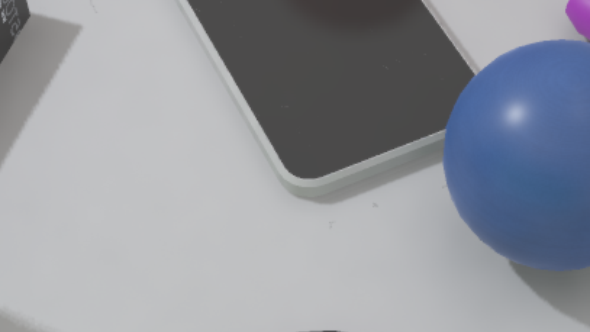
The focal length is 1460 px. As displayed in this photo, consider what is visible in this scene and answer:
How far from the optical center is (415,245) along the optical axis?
44.5cm

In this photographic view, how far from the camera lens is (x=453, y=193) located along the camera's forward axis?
1.374 feet

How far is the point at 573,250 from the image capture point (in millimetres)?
403

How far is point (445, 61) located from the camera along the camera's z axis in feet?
1.573

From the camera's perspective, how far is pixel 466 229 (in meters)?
0.449

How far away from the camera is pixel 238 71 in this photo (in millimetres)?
479
